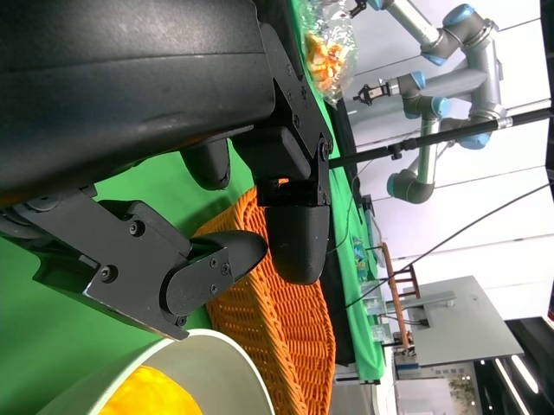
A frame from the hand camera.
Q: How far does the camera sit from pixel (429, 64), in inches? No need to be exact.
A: Pixel (429, 64) sits about 64 inches away.
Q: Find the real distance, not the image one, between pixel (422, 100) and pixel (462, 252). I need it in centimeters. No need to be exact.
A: Estimated: 100 centimeters.
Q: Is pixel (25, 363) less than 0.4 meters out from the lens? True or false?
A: true
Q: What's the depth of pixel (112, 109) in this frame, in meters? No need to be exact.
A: Looks like 0.07 meters.
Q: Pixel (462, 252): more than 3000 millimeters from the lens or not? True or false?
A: false
